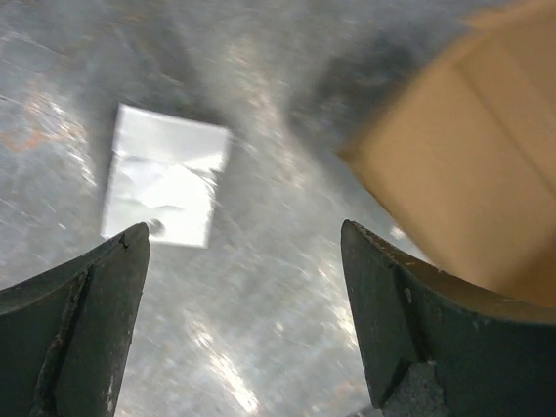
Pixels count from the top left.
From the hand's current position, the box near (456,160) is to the right.
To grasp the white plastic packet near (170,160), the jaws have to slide left.
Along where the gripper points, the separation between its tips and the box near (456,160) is six centimetres.
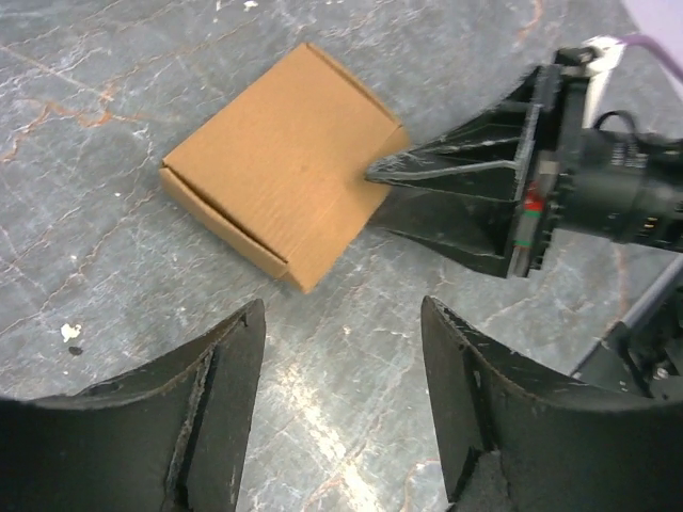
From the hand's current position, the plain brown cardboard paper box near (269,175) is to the left.
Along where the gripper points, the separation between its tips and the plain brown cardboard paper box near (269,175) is ten centimetres.
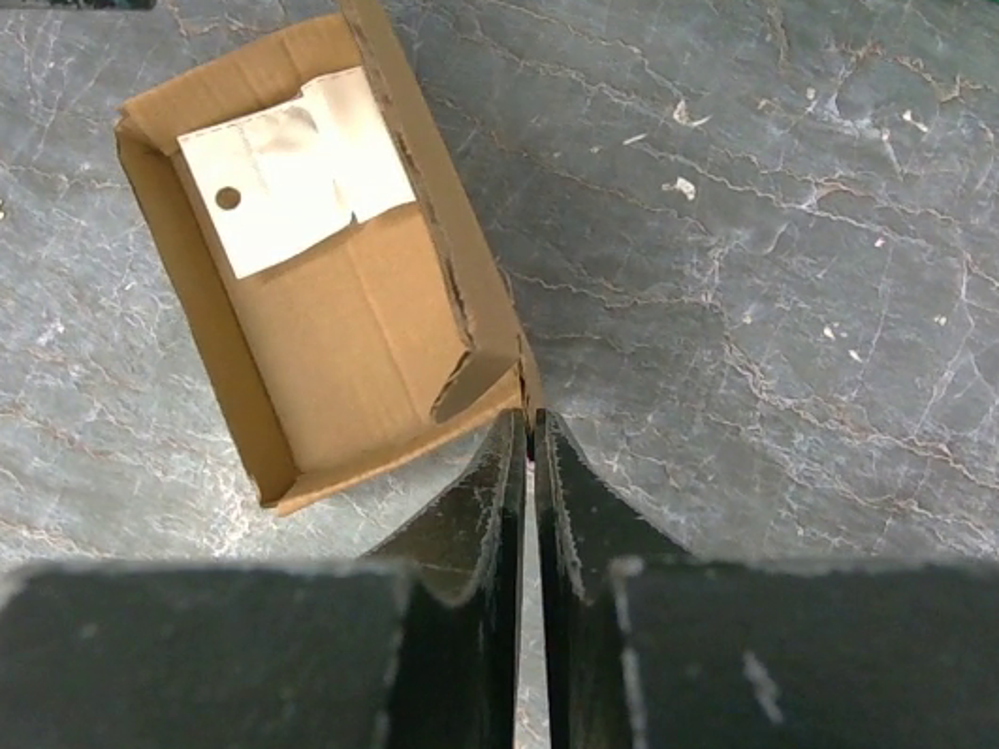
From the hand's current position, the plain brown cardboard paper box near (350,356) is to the left.
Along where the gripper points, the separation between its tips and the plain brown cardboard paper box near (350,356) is seven centimetres.
